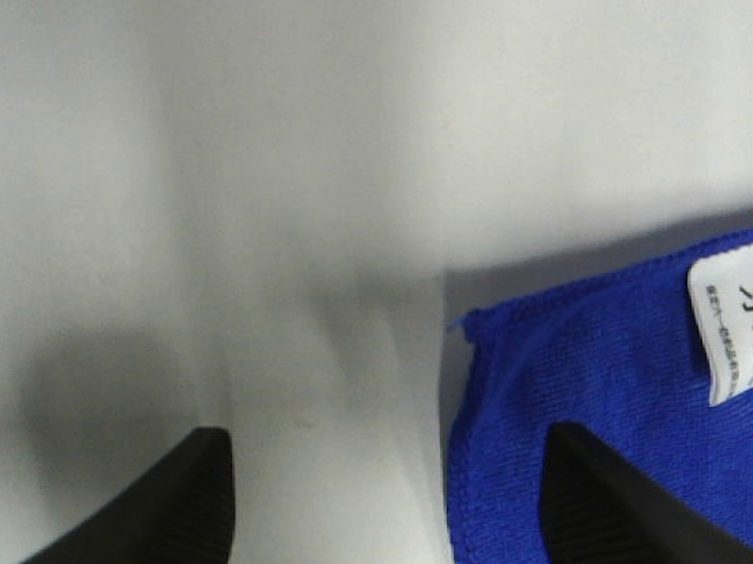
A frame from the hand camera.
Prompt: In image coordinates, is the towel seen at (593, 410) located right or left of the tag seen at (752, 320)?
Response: left

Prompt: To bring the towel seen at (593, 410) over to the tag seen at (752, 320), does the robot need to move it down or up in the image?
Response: up

